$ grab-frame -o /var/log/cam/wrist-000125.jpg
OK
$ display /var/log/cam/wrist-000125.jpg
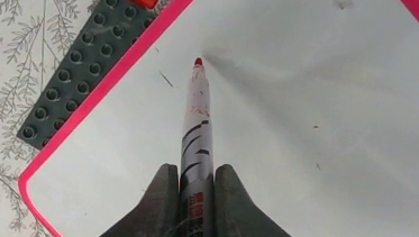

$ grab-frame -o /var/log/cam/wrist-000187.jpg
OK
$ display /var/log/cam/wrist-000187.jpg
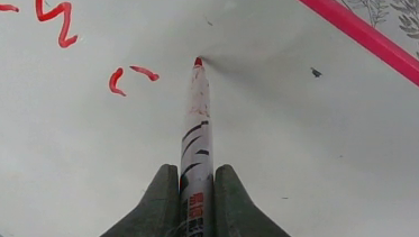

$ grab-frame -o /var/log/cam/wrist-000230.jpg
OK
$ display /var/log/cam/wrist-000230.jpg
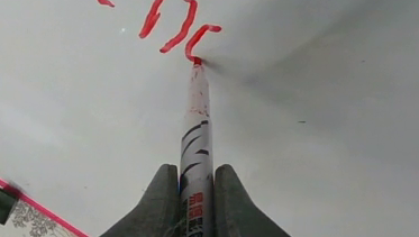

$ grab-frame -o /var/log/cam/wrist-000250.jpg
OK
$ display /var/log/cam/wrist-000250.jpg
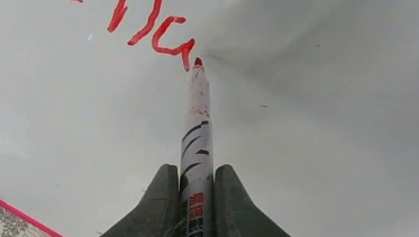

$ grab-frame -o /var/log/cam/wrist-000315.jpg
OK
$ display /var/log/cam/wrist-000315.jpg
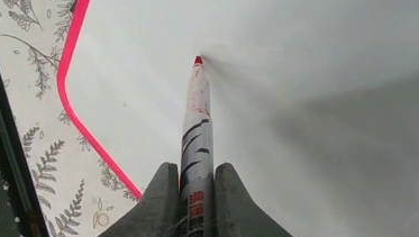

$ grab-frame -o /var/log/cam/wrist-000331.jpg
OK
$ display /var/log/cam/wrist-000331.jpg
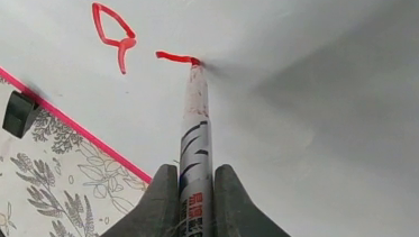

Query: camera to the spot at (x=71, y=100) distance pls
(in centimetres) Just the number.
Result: 26.0
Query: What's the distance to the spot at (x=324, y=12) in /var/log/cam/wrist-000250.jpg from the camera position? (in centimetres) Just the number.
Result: 17.0
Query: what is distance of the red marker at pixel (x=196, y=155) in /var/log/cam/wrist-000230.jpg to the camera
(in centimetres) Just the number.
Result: 14.0
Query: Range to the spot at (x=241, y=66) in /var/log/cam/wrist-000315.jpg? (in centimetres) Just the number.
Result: 18.9
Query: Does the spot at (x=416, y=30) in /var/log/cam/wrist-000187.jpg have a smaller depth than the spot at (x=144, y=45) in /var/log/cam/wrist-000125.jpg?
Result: no
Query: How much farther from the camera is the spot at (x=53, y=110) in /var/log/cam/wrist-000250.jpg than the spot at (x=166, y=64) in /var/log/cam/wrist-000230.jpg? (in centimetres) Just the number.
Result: 4.7
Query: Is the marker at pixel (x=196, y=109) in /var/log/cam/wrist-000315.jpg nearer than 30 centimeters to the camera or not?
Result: yes
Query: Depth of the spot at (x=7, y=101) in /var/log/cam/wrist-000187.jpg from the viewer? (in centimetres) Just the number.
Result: 24.6
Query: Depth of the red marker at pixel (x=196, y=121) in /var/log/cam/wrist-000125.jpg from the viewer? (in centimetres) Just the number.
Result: 15.7
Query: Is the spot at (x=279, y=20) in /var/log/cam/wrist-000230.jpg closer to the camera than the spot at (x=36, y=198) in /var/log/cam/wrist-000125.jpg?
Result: yes
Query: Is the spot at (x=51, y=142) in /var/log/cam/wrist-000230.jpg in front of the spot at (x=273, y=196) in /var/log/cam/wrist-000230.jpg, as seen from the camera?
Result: no
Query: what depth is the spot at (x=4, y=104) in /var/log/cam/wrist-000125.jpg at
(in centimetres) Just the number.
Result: 35.7
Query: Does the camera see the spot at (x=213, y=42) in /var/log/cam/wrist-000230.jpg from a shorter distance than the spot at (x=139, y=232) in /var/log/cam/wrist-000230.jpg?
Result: no
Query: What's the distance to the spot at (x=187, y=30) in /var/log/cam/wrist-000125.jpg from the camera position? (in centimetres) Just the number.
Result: 19.8
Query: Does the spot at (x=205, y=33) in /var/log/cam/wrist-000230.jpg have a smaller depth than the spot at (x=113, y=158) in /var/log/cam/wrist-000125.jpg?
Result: yes
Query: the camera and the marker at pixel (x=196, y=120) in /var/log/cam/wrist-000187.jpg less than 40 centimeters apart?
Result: yes
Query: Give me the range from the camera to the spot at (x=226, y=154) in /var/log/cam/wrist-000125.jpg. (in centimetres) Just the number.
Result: 22.5
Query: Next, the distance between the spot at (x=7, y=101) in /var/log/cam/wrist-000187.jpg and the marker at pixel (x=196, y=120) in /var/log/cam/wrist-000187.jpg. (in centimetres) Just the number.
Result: 13.5
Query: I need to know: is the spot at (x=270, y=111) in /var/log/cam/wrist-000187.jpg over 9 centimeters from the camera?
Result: yes
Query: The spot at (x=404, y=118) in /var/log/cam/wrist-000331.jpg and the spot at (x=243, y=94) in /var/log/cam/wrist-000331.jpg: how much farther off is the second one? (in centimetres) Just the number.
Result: 3.1
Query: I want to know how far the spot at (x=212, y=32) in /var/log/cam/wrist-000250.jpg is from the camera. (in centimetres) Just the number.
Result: 19.1
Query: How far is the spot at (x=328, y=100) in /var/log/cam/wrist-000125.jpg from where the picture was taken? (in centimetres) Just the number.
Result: 18.9
